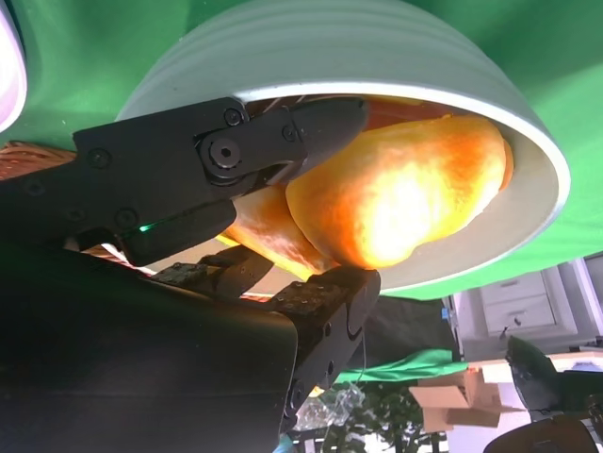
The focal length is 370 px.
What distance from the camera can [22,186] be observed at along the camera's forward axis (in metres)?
0.06

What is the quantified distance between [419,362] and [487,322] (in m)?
1.22

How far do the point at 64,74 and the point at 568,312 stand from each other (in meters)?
2.21

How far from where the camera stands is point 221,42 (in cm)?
10.6

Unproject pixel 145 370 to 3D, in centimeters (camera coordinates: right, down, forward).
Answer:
(-2.4, 2.2, 5.5)

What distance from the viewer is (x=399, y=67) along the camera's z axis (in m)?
0.09

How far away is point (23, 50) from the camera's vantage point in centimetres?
15.8

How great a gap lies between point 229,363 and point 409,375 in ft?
3.84

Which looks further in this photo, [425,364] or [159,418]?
[425,364]

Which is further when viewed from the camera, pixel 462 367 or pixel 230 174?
pixel 462 367

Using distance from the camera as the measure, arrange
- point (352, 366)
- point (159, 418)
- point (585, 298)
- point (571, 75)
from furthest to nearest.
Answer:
1. point (585, 298)
2. point (352, 366)
3. point (571, 75)
4. point (159, 418)

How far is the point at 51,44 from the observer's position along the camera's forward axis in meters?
0.16

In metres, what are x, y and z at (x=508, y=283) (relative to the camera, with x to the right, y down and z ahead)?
(1.120, 0.321, 2.021)

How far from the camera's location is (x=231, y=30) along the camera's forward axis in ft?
0.36

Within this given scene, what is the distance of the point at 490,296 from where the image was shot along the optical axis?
6.843 feet

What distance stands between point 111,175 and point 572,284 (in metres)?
2.26

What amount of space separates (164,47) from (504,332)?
2261mm

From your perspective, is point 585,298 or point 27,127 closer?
point 27,127

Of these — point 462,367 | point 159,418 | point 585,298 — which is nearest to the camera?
point 159,418

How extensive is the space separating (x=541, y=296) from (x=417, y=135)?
2152mm

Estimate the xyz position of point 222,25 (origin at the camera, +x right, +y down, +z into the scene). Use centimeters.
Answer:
(-2.6, -6.3, 11.4)

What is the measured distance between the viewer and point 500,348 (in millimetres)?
2006

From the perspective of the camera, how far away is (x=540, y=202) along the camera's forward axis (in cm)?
14.8
